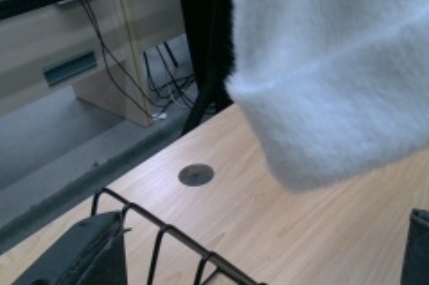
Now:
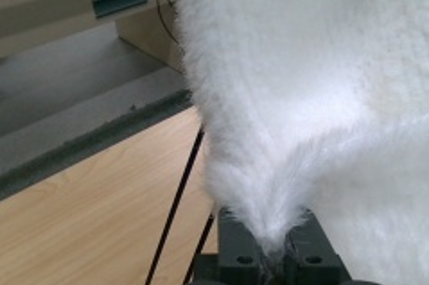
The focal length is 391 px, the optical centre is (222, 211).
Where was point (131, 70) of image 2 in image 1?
[92, 128]
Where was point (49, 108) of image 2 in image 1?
[13, 175]
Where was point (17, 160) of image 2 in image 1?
out of view
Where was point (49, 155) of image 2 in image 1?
[16, 221]
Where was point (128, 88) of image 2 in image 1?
[89, 146]
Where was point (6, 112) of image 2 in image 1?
out of view
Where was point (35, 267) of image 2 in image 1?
out of view
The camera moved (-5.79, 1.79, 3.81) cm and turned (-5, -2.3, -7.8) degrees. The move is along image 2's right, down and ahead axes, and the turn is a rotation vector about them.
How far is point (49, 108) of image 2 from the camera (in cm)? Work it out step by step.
In image 1: (13, 175)
Lens distortion: small
With the camera's turn undone = (13, 175) rotated by (5, 2.3, 7.8) degrees = (39, 114)
Shift in x = 39 - 49 = -10 px
Pixels from centre = 39 - 222 = -183 px
Depth = (focal length · move right - pixels from centre · move ahead) / shift = (391 · (-5.79) - (-183) · 3.81) / (-10) = (-2263.89 - (-697.23)) / (-10) = -1566.66 / (-10) = 156.7 cm
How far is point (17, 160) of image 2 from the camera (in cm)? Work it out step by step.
In image 1: out of view, so can't triangulate
Depth by eye ≈ 132.4 cm
